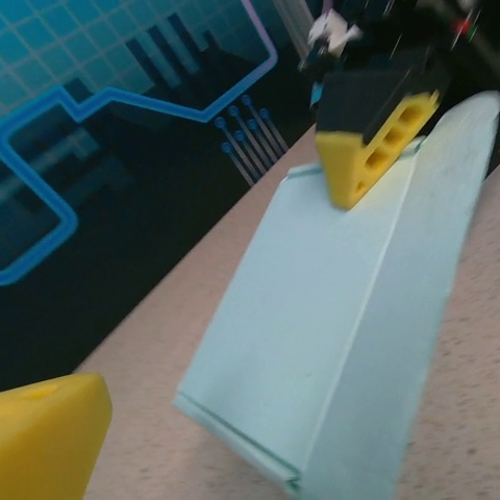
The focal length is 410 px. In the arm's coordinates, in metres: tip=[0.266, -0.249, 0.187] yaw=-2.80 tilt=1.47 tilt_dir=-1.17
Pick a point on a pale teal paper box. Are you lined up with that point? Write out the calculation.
Pale teal paper box: pixel (305, 377)
Spot straight below the gripper: below the picture
Offset right in the picture ≈ -0.029 m
Offset up in the picture ≈ 0.051 m
Picture right, in the arm's axes = (cos(yaw), sin(yaw)) = (cos(-2.80), sin(-2.80)) = (-0.942, -0.335)
Picture up, in the arm's axes = (-sin(yaw), cos(yaw)) = (0.335, -0.942)
Move = offset right * picture right + offset up * picture up = -0.029 * (-0.942, -0.335) + 0.051 * (0.335, -0.942) = (0.044, -0.038) m
Goal = tip + move = (0.266, -0.249) + (0.044, -0.038) = (0.310, -0.287) m
Length of the move = sqrt(0.044^2 + (-0.038)^2) = 0.058 m
Lined up (within 0.02 m)? 0.058 >= 0.02, so no
